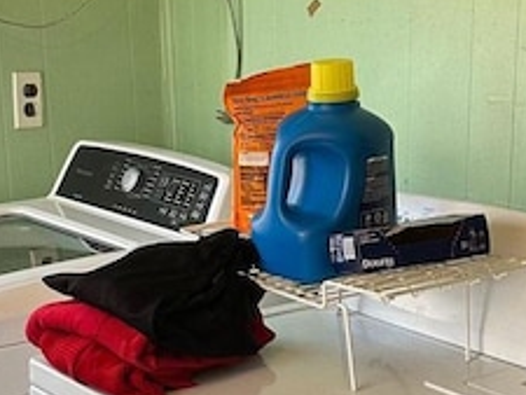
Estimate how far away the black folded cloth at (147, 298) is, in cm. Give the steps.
Endpoints: (50, 288), (254, 244)
Real span ≈ 27.6 cm
Apparent span = √((254 - 50)² + (288 - 244)²) = 209 px
Focal length ≈ 1360 px
Distance from the camera = focal length · real span / apparent span = 1360 · 27.6 / 209 = 179.6 cm
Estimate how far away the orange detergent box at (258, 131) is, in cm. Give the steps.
Endpoints: (305, 62), (236, 229)
Real span ≈ 28.5 cm
Apparent span = √((305 - 236)² + (229 - 62)²) = 181 px
Distance from the camera = focal length · real span / apparent span = 1360 · 28.5 / 181 = 214.1 cm
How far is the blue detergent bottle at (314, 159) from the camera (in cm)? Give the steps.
Endpoints: (351, 62), (290, 283)
Real span ≈ 31.3 cm
Apparent span = √((351 - 290)² + (283 - 62)²) = 229 px
Distance from the camera = focal length · real span / apparent span = 1360 · 31.3 / 229 = 185.9 cm
